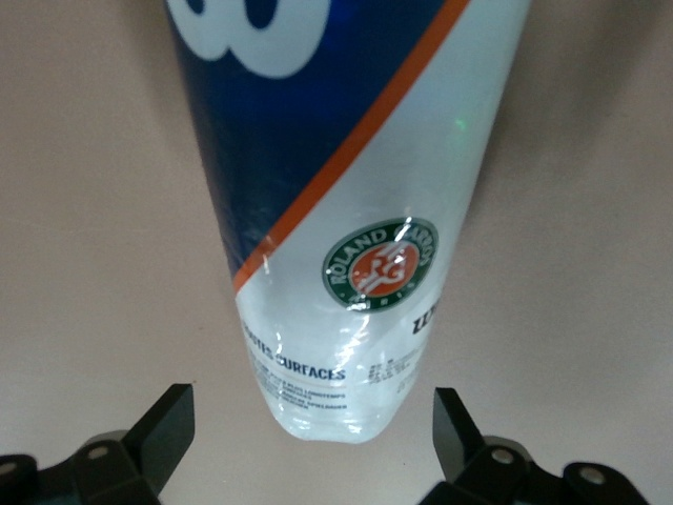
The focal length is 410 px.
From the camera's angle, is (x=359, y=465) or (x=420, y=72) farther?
(x=359, y=465)

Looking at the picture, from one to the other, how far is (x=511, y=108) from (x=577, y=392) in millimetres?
215

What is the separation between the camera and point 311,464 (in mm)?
400

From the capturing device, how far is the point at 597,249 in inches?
6.97

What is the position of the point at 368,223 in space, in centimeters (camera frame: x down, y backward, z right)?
(-0.7, -8.3, 0.6)

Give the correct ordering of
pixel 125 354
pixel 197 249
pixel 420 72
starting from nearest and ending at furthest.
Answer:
pixel 420 72
pixel 197 249
pixel 125 354

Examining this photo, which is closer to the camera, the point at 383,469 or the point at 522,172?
the point at 522,172

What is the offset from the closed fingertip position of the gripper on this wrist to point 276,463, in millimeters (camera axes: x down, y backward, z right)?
(144, -240, -53)

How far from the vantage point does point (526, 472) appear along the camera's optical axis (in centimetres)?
9.9

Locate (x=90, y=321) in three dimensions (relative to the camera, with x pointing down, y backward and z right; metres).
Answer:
(0.039, -0.247, -0.152)

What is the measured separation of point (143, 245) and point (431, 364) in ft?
0.583

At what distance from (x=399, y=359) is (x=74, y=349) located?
0.808ft

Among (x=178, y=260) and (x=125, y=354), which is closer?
(x=178, y=260)

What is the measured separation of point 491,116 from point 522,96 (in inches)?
2.44

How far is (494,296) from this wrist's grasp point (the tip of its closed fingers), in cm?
10.5

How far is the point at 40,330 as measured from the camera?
0.258 meters

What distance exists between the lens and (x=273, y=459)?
397 mm

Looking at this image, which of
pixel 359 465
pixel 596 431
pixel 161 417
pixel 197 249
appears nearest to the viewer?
pixel 161 417

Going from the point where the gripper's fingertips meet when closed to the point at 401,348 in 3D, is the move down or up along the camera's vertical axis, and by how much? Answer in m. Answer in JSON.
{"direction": "up", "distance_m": 0.034}

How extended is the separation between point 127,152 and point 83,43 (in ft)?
0.129

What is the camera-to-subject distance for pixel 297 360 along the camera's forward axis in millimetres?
124

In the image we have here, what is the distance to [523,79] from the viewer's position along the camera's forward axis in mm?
129

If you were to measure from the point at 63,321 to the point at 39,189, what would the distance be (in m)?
0.109

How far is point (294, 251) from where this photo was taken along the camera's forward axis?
9.0cm

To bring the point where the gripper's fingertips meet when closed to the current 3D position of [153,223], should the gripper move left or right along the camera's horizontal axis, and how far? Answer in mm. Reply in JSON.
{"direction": "left", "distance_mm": 75}

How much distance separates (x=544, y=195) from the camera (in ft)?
0.522

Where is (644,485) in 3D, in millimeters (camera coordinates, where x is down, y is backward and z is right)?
(211, -375, 281)
